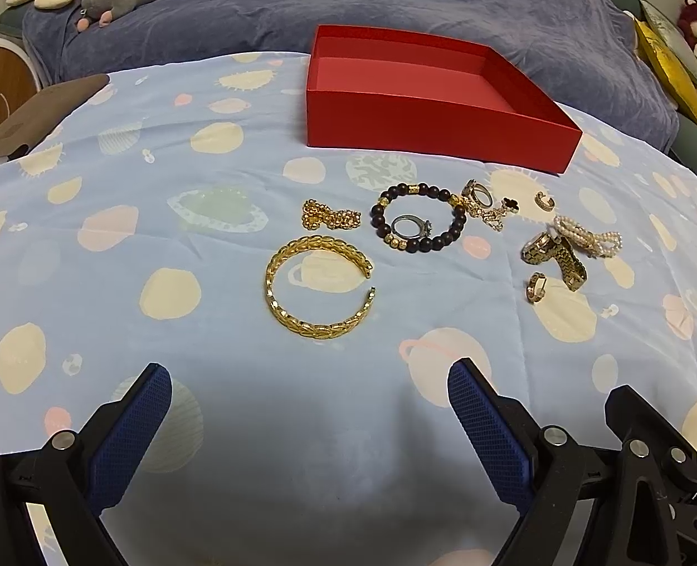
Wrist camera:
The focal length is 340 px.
[request] which one closer to camera, the point at x=549, y=422 or the point at x=245, y=472?
[reply] The point at x=245, y=472 is in front.
[request] Compute the depth of the point at x=415, y=334 in camera coordinates.
[reply] The point at x=415, y=334 sits about 16.7 centimeters away.
[request] Which is further off, the point at x=424, y=352 or the point at x=432, y=187?
[reply] That's the point at x=432, y=187.
[request] From the camera's point of view, which is nearer: the point at x=574, y=188 or the point at x=307, y=412?
[reply] Closer: the point at x=307, y=412
